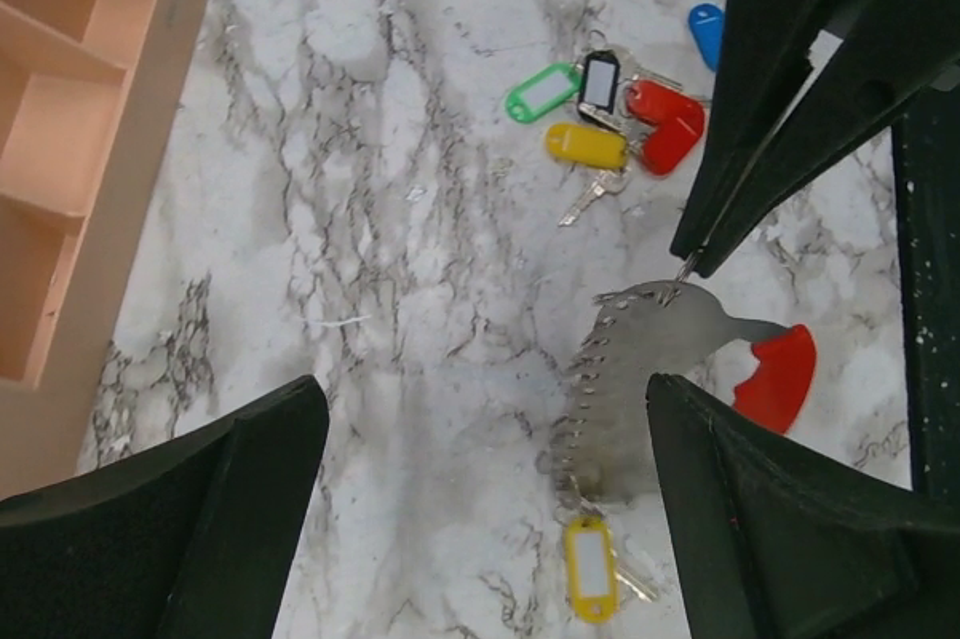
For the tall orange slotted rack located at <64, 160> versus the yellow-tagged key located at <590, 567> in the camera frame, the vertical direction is up.
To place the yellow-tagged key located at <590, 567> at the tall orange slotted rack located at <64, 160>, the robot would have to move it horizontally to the left in the image.
